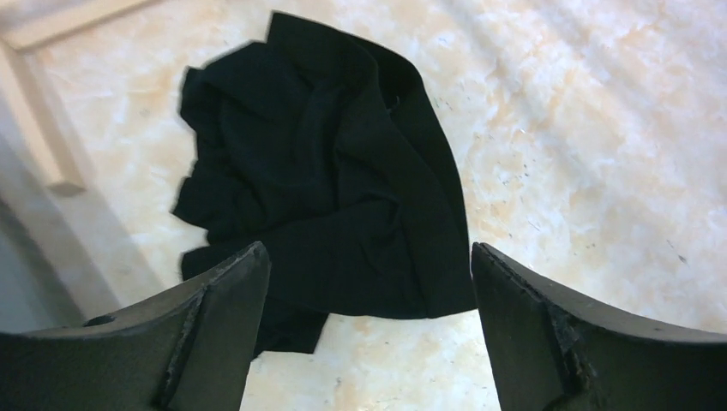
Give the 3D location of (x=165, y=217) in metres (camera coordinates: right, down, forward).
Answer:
(-0.148, 0.008, 0.267)

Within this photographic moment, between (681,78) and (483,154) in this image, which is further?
(681,78)

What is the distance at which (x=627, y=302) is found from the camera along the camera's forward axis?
283 mm

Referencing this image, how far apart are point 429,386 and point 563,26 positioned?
0.341 metres

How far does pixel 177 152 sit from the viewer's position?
280mm

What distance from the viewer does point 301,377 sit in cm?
24.7

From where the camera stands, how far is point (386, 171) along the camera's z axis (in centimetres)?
25.0

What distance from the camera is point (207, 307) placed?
0.092 metres

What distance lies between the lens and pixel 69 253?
9.99 inches

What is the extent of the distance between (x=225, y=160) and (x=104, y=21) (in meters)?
0.173

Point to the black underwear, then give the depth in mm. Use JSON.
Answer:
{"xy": [326, 189], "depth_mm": 251}

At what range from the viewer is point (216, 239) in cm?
25.8

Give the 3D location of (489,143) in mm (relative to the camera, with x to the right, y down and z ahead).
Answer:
(99, -52, 308)

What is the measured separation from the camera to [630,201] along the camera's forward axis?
30.6 centimetres

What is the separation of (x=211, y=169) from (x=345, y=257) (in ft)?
0.378

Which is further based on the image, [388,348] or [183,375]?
[388,348]

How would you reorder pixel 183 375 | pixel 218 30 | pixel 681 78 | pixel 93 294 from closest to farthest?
pixel 183 375, pixel 93 294, pixel 218 30, pixel 681 78

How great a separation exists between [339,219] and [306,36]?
144mm
